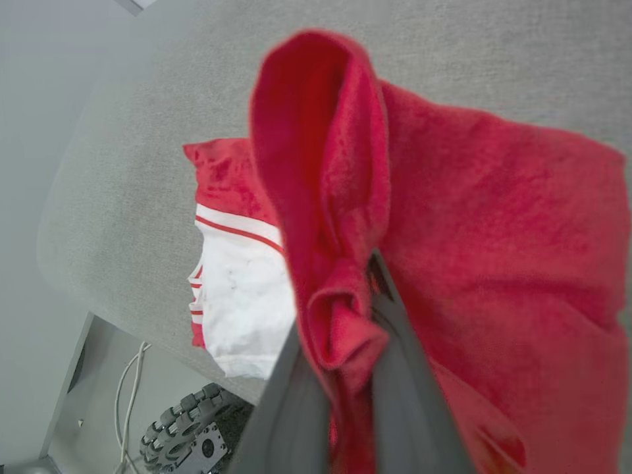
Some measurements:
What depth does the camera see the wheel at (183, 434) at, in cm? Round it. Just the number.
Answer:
52
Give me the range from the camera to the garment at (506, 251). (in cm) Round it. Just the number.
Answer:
14
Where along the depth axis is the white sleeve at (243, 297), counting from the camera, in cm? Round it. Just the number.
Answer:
21
